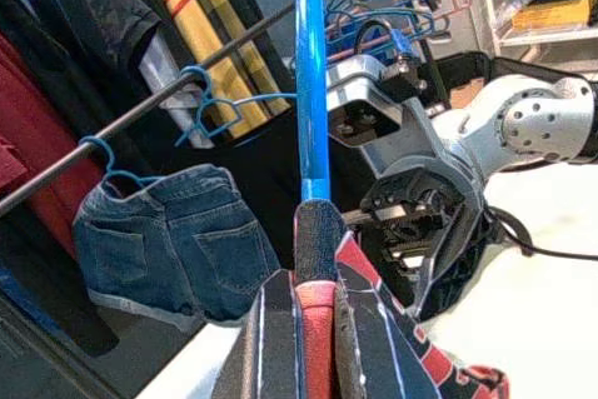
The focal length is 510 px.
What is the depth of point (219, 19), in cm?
91.8
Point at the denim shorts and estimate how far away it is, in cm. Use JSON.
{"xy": [178, 253], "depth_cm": 86.1}
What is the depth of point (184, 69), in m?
0.88
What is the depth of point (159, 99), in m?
0.83
